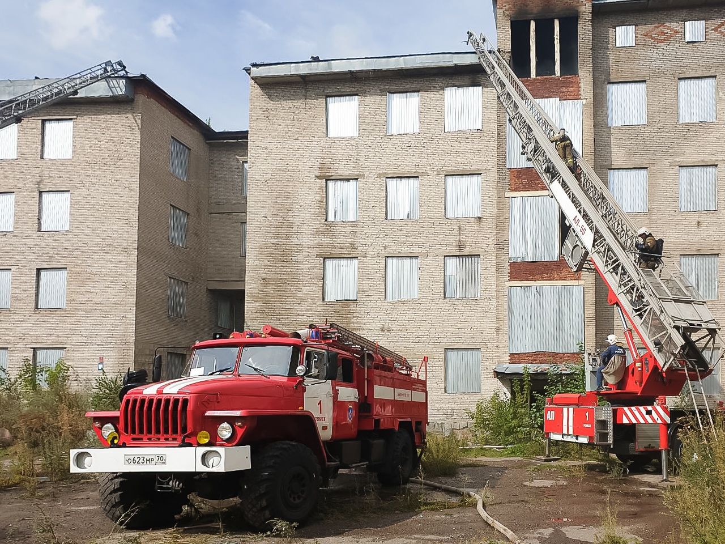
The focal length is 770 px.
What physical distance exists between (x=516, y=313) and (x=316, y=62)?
1196 centimetres

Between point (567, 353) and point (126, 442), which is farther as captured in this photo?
point (567, 353)

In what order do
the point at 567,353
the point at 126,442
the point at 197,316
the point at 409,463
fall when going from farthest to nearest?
the point at 197,316
the point at 567,353
the point at 409,463
the point at 126,442

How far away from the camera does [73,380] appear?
94.8ft

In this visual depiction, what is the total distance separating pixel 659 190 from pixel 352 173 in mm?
10967

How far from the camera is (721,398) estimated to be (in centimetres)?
2509

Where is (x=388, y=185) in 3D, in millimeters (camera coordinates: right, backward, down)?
(963, -28703, -3248)

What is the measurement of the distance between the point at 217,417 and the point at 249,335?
2.34 metres

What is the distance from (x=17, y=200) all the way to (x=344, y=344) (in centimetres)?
2195

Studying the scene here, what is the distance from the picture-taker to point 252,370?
418 inches

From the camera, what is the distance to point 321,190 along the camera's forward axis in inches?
1140

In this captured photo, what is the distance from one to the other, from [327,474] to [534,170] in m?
18.5

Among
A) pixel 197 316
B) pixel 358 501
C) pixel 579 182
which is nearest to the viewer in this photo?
pixel 358 501

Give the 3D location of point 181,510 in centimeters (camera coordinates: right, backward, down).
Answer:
(-245, -1041, 323)

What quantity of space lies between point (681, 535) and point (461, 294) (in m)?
19.6

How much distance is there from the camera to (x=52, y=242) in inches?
1172

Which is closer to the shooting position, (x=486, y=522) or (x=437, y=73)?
(x=486, y=522)

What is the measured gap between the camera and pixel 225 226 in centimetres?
3453

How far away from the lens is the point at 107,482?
9.82 metres

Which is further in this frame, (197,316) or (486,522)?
(197,316)

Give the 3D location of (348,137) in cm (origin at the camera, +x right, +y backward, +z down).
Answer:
(-53, -2909, -507)

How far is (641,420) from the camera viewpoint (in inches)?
597

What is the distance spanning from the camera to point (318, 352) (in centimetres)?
1130
